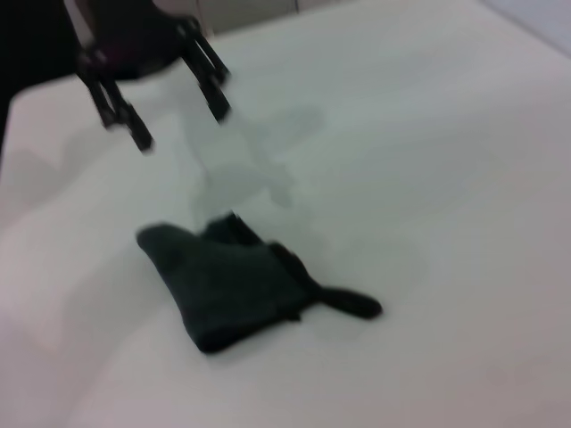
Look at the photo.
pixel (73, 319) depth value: 41.3 centimetres.
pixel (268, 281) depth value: 39.7 centimetres.
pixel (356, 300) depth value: 38.4 centimetres.
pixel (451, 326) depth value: 36.3 centimetres.
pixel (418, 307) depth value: 37.7 centimetres.
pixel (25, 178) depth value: 55.5 centimetres.
